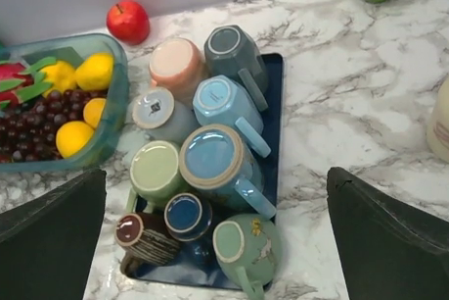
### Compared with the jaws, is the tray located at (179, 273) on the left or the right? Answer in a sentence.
Relative to the gripper, the tray located at (179, 273) is on the left.

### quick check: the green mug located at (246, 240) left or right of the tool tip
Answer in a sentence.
To reach the green mug located at (246, 240), the hand has to go right.

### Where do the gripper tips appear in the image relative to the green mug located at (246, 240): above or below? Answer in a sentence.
In the image, the gripper tips are above the green mug located at (246, 240).

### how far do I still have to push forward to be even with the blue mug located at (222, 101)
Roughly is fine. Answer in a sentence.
To be level with the blue mug located at (222, 101), the gripper must still advance 262 millimeters.

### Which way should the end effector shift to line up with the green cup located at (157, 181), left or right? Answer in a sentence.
Relative to my fingers, the green cup located at (157, 181) is on my left.

